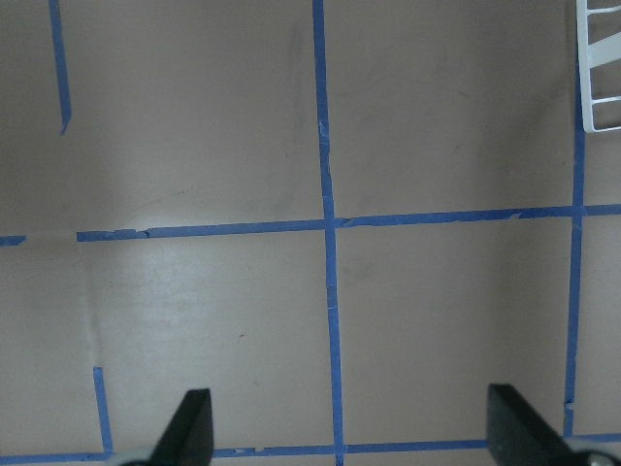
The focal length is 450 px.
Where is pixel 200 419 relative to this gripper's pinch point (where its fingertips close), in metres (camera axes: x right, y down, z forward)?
(-0.044, -0.004, -0.030)

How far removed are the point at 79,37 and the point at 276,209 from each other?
0.242m

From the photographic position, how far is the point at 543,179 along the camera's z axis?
0.426 m

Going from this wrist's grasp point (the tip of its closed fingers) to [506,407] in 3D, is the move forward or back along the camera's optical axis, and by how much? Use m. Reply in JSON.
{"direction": "back", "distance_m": 0.031}

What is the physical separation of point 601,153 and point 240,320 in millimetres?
381

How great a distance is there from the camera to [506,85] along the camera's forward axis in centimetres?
41.4

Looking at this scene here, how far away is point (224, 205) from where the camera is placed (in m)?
0.438

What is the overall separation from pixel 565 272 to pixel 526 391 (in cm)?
12.8

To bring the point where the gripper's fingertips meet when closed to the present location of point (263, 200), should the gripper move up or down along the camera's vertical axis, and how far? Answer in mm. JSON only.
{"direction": "up", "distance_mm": 89}

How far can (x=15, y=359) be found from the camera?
467 mm

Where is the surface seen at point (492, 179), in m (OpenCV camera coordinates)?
(0.170, -0.051, 0.427)

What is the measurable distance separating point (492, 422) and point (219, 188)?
13.55 inches

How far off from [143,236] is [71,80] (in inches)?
6.31

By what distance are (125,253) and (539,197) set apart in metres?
0.405

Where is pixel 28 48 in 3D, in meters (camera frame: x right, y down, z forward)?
(-0.266, -0.173, 0.419)

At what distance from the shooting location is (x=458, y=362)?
0.456 m

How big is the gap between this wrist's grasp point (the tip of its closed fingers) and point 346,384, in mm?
319

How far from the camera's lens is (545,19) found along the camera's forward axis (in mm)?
404

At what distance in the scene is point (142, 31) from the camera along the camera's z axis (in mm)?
415

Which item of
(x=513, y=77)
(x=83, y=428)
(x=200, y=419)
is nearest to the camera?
(x=200, y=419)

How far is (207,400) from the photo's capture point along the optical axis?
139 millimetres

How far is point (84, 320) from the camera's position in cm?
45.9

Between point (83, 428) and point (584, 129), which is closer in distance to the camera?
point (584, 129)

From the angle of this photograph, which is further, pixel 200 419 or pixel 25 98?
pixel 25 98

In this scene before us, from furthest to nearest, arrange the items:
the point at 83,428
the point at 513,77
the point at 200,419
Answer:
the point at 83,428 → the point at 513,77 → the point at 200,419

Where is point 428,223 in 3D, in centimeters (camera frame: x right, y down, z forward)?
(11.2, -0.9, 43.6)
